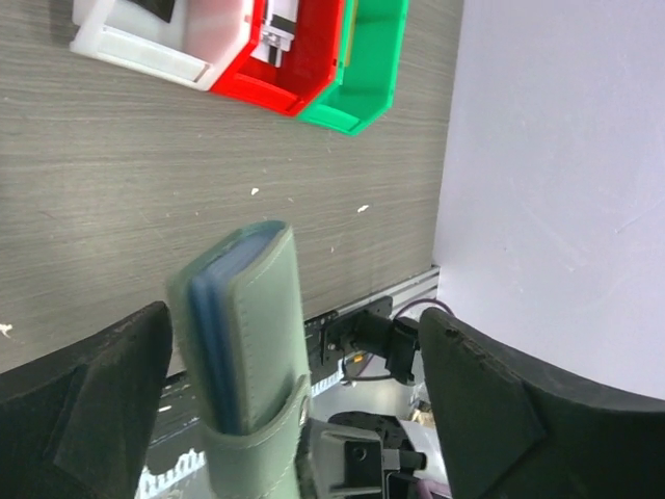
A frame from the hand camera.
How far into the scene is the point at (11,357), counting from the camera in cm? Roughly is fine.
34 centimeters
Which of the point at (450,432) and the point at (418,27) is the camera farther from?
the point at (418,27)
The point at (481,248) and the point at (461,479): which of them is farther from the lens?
the point at (481,248)
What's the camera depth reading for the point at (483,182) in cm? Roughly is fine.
90 centimeters
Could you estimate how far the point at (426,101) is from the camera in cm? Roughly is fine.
80 centimeters
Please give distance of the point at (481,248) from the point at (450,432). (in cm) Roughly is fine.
86 centimeters
